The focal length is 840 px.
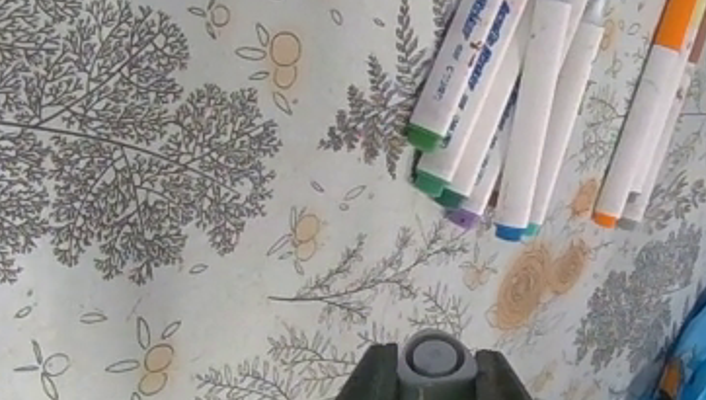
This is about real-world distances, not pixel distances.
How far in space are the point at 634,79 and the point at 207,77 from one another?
0.244 meters

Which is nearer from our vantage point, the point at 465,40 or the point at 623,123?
the point at 465,40

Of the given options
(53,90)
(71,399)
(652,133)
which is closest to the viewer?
(53,90)

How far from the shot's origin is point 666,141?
421 millimetres

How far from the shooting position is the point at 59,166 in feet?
0.686

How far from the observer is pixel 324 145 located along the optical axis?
0.879 feet

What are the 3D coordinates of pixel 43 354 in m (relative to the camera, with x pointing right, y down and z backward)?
(-0.078, 0.040, -0.223)

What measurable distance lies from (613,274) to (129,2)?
0.334 meters

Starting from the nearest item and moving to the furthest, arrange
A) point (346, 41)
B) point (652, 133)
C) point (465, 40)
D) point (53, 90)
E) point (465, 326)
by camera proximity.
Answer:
1. point (53, 90)
2. point (346, 41)
3. point (465, 40)
4. point (465, 326)
5. point (652, 133)

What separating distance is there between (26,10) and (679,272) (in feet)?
1.502

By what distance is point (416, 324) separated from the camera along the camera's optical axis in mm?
339

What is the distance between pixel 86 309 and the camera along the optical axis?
227mm

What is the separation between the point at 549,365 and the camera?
1.455ft

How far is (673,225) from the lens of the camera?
0.502 metres

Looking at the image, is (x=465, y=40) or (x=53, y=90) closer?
(x=53, y=90)

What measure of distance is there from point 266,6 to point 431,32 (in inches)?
2.80

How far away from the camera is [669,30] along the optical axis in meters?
0.396

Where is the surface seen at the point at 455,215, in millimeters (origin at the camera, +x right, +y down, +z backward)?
(40, 6, -321)

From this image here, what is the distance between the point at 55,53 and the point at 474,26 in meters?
0.140

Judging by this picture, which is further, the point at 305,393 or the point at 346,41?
the point at 305,393

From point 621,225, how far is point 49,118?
0.313 metres

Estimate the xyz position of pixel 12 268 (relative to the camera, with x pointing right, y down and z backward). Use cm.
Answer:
(-8.0, 1.7, -20.9)

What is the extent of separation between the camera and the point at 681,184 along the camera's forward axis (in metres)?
0.489
